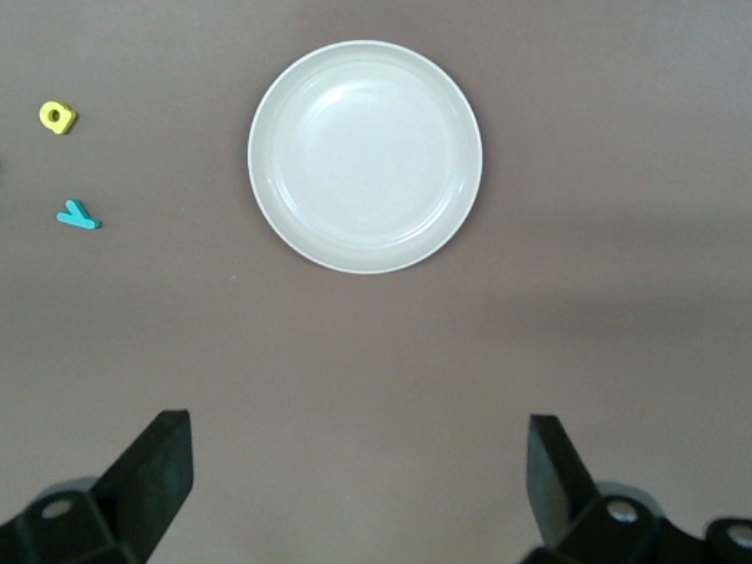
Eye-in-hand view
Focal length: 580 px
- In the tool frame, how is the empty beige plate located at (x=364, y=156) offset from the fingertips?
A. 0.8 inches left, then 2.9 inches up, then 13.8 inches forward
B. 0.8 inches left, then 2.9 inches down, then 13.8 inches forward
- A
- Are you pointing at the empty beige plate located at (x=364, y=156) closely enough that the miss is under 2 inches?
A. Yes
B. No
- B
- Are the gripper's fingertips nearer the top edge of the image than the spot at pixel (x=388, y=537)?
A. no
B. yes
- B
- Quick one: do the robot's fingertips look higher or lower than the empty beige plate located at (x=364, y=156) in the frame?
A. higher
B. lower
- B
